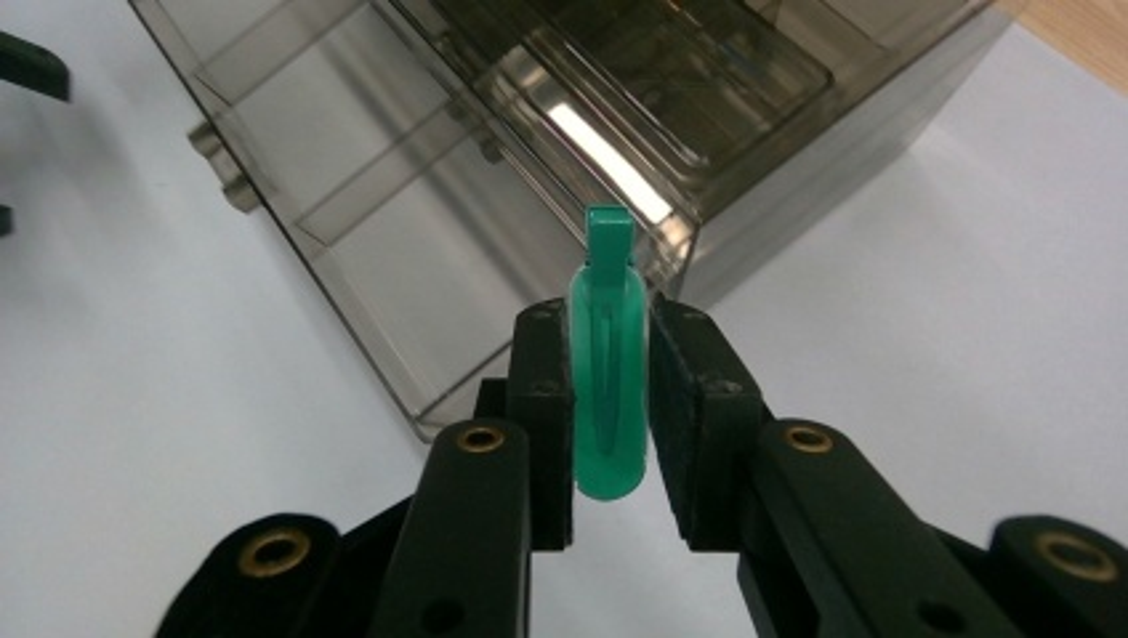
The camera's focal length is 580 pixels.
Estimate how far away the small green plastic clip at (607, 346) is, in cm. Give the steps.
Physical size ≈ 5.0 cm
Edges: (604, 205), (611, 498)
Size in pixels = √((611 − 604)² + (498 − 205)²) = 293 px
Depth = focal length × physical size ÷ size in pixels = 580 × 5.0 ÷ 293 = 9.9 cm
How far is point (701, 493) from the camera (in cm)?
7.9
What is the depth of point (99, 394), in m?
0.25
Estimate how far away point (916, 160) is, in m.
0.24
